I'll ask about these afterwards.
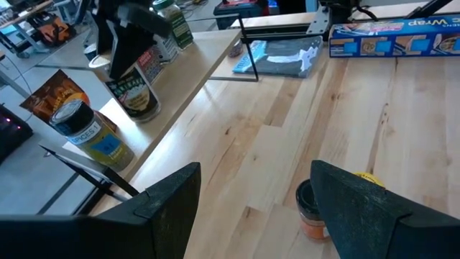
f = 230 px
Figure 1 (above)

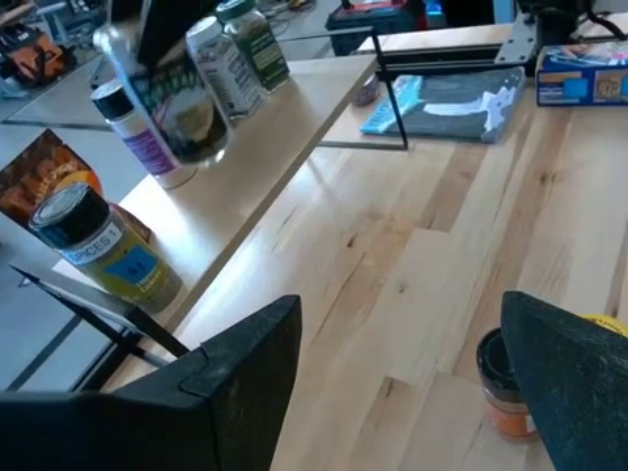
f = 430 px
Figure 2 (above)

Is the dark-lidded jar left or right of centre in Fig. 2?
left

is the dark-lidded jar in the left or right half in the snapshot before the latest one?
left

